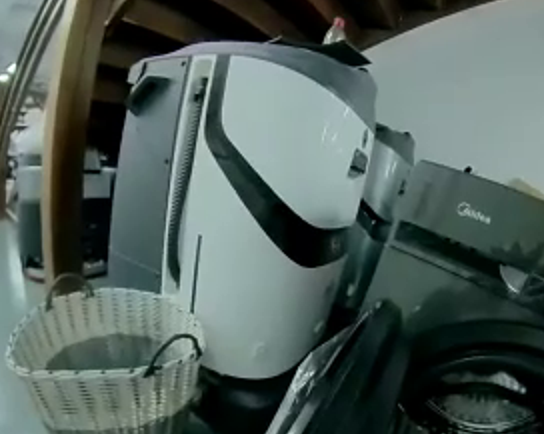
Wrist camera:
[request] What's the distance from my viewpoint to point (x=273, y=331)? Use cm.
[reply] Point (x=273, y=331) sits about 71.0 cm away.
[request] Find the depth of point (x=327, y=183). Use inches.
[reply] Depth: 28.6 in.
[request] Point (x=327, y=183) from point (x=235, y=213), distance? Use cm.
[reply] 22.5 cm or so.
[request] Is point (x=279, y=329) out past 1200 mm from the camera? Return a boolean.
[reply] false
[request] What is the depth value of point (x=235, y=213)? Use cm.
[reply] It's 68.8 cm away.
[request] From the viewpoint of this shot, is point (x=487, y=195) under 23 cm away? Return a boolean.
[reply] false
